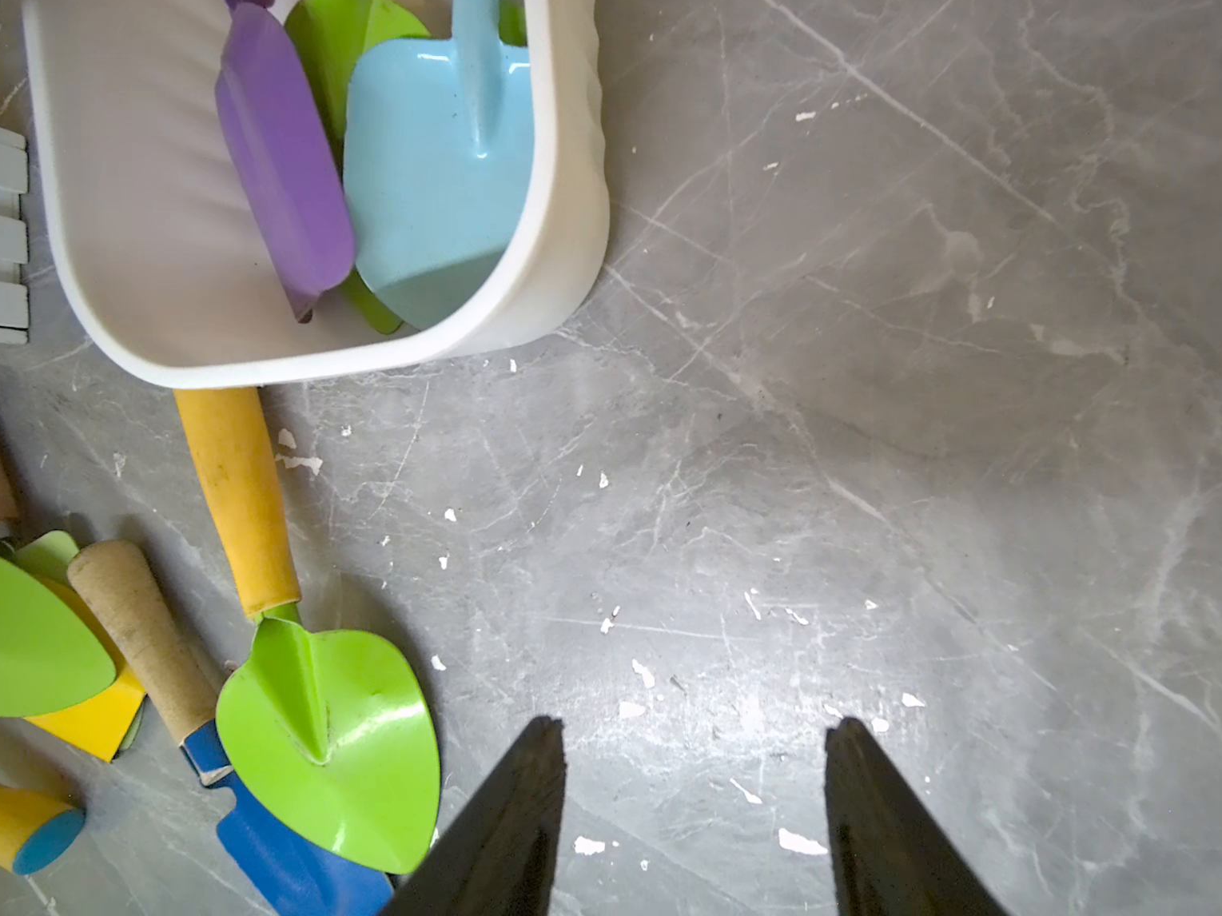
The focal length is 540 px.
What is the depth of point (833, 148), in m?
0.173
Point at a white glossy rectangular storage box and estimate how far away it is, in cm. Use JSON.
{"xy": [170, 284], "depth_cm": 17.5}
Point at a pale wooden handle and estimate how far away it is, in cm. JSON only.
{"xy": [112, 581], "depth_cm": 22.7}
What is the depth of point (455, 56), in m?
0.169
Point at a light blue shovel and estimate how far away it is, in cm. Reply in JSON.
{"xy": [442, 121], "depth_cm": 17.5}
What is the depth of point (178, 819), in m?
0.251
